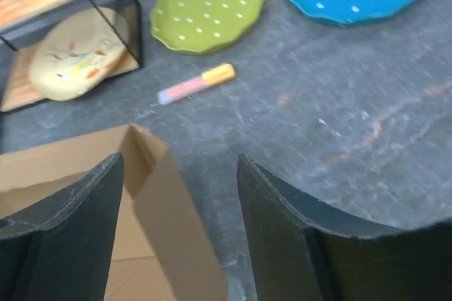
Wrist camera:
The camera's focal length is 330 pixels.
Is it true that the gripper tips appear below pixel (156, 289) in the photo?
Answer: No.
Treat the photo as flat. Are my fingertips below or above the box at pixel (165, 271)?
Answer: In the photo, the fingertips are above the box at pixel (165, 271).
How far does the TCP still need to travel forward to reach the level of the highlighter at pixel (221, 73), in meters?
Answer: Roughly 0.263 m.
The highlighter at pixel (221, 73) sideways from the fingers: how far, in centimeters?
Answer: Maybe 5.7 cm to the right.
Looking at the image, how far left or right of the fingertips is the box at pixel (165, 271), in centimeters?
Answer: Looks like 1.1 cm to the left.
